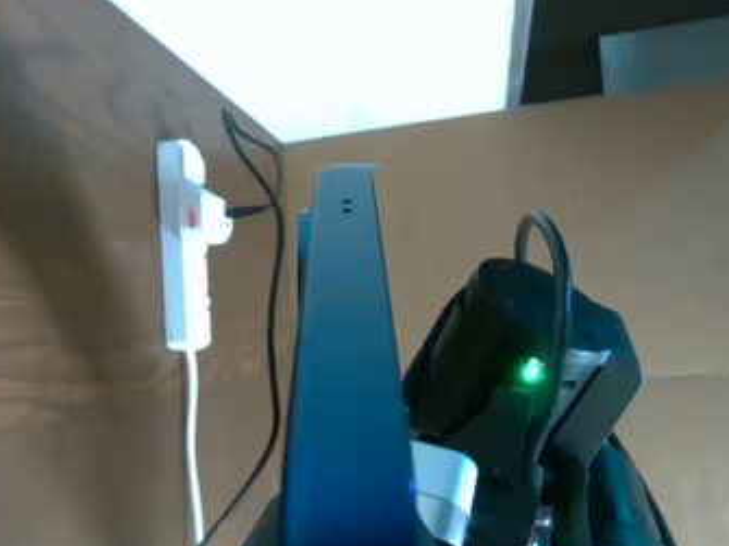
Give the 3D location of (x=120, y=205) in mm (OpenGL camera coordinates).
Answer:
(-214, 59, -609)

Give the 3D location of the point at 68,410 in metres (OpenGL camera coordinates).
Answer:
(-0.217, -0.101, -0.505)

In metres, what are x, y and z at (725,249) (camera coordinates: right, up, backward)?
(0.478, 0.031, -0.963)

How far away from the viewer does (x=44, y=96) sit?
1.682ft

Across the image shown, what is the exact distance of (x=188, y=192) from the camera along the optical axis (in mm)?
678

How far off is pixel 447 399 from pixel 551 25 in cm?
90.4

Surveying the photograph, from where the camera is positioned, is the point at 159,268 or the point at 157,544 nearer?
the point at 157,544

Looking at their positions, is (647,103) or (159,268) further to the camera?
(647,103)

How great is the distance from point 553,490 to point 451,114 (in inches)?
32.64

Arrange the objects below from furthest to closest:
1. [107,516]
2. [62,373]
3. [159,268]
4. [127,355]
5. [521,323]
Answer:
[159,268] → [127,355] → [107,516] → [62,373] → [521,323]

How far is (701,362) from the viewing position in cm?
96.2

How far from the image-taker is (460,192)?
104.2 centimetres

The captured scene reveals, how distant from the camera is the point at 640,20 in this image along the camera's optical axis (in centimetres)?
104.1

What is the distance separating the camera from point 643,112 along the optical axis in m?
1.000

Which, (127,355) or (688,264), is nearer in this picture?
(127,355)

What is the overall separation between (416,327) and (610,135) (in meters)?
0.381

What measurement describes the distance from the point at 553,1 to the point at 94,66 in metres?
0.650

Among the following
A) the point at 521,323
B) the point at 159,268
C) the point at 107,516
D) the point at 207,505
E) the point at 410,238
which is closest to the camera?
the point at 521,323

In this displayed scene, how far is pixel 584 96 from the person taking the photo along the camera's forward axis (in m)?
1.031

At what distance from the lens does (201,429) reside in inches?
28.83

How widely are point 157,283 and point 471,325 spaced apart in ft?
1.544

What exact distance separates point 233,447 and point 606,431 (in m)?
0.621

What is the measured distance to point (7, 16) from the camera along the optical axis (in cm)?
47.8
